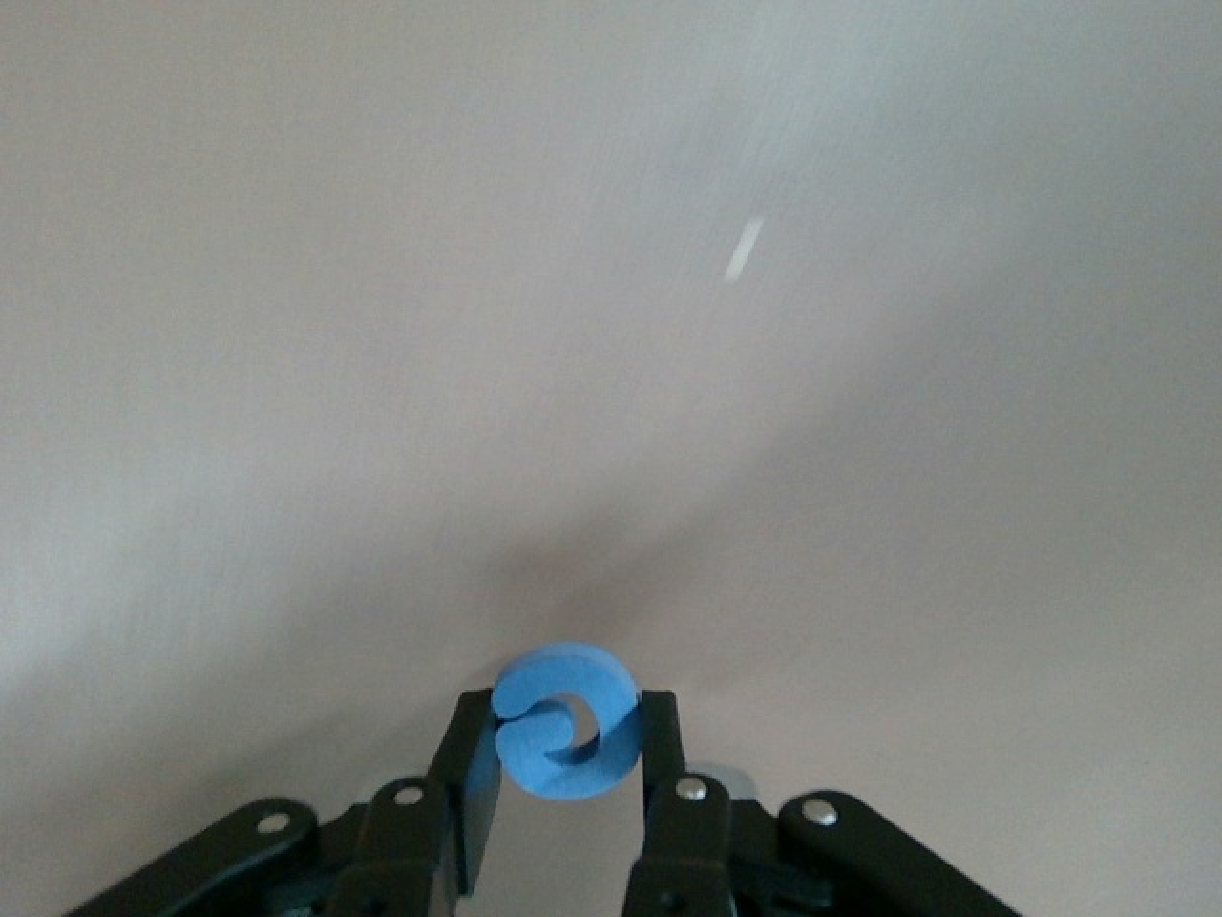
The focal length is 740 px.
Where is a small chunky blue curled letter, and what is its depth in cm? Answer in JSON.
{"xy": [566, 719], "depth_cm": 14.7}
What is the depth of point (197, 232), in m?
0.168
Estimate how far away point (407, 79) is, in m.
0.167
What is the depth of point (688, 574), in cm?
18.5
